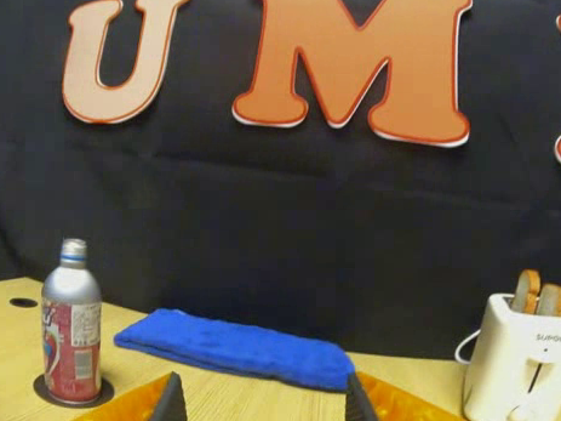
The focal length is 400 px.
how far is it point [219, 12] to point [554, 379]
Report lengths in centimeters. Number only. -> 78.3
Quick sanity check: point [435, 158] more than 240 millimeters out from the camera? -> yes
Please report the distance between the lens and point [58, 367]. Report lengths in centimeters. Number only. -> 33.1
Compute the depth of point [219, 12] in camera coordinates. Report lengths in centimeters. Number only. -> 59.0
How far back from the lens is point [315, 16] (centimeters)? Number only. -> 55.0
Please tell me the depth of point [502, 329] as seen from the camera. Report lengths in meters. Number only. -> 0.373
